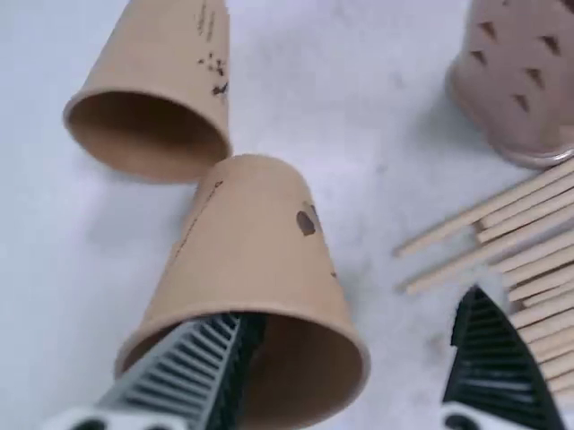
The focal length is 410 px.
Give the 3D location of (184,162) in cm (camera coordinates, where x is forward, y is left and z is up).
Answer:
(21.2, 4.8, 2.5)

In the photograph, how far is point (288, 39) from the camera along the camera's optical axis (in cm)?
21.8

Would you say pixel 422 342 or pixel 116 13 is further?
pixel 116 13

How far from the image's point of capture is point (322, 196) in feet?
0.642

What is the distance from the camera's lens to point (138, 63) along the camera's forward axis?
15.2 centimetres

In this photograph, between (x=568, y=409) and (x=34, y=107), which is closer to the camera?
(x=568, y=409)

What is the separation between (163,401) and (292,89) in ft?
0.542

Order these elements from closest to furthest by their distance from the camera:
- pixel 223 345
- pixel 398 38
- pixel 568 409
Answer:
pixel 223 345
pixel 568 409
pixel 398 38

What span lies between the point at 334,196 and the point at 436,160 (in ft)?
0.160

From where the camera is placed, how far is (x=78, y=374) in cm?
20.7

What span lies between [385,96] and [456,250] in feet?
0.264

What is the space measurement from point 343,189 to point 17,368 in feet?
0.631

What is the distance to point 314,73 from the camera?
211mm

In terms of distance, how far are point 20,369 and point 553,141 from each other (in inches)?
10.69

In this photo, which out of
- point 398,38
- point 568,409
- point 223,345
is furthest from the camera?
point 398,38

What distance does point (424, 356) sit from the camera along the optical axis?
0.173m

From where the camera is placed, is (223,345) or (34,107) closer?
(223,345)

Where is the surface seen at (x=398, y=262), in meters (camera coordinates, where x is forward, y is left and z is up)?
(0.182, -0.054, -0.024)

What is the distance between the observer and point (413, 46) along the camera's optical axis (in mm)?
202

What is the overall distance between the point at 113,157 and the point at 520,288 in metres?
0.187

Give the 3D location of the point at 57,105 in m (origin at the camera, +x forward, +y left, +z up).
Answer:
(0.241, 0.129, 0.062)

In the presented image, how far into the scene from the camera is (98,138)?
0.605ft

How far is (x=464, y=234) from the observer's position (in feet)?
0.585
